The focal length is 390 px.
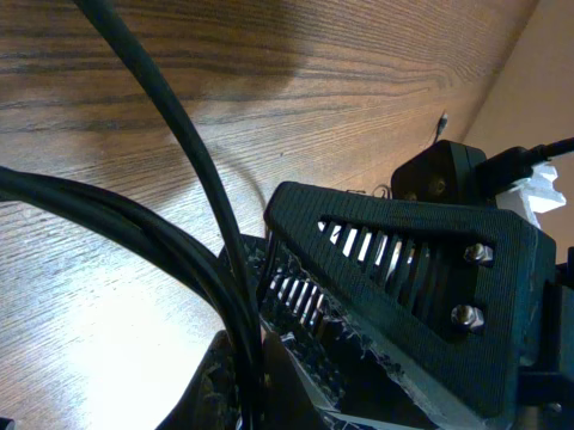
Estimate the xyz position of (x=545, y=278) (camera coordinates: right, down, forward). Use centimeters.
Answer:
(7.8, 1.9, 12.3)

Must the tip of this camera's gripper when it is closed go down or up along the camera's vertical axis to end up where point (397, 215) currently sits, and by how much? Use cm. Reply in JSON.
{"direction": "up", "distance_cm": 3.4}

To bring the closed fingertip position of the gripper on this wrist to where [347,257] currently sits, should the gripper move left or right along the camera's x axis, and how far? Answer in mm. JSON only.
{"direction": "right", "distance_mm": 26}

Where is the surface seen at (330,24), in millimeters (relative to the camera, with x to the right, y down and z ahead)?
(21, -96, 196)

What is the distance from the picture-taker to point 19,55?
0.089 m

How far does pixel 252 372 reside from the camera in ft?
0.264

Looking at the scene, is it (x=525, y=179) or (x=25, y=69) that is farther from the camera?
(x=525, y=179)

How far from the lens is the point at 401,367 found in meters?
0.109

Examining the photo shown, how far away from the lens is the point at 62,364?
155mm

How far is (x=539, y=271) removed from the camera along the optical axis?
12.2 cm

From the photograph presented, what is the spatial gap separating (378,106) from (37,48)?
0.850ft

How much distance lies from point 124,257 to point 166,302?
51 mm

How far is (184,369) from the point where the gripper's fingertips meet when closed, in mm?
189

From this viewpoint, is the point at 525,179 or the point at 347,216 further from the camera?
the point at 525,179

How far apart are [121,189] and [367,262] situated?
89 millimetres

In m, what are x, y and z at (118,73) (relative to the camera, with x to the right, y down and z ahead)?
(-0.051, -0.043, 0.113)

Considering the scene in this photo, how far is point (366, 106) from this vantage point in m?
0.291

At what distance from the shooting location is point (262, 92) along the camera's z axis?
17.8cm

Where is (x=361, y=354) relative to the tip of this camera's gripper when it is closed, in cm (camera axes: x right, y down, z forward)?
(3.3, 1.3, 3.7)

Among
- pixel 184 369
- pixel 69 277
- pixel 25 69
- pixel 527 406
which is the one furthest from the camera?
pixel 184 369

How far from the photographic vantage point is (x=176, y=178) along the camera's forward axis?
0.516ft

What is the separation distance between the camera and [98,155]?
0.121m

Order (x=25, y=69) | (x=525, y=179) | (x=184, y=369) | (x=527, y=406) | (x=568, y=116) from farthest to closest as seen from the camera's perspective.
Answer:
(x=568, y=116) → (x=184, y=369) → (x=525, y=179) → (x=527, y=406) → (x=25, y=69)

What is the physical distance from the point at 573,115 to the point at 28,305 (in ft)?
2.881

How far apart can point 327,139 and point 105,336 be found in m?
0.176

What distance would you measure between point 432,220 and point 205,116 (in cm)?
9.3

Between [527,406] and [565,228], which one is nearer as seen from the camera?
[527,406]
